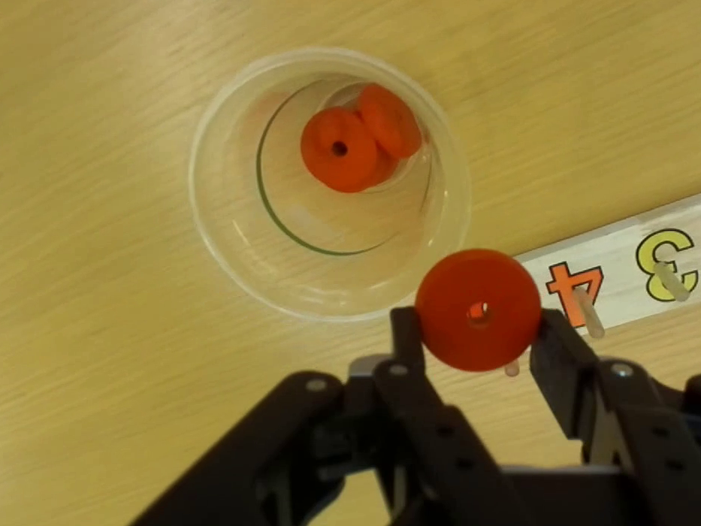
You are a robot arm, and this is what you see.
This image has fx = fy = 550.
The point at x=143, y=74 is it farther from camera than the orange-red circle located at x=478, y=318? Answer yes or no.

Yes.

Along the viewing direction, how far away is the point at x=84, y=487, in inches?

It's 16.4 inches away.

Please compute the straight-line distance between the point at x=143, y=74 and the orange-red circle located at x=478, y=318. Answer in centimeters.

Looks like 21.8 centimeters.

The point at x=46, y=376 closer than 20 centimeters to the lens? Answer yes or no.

No.

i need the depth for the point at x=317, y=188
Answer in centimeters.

I'd estimate 29.6 centimeters.

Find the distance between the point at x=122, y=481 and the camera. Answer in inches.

About 16.1 inches from the camera.

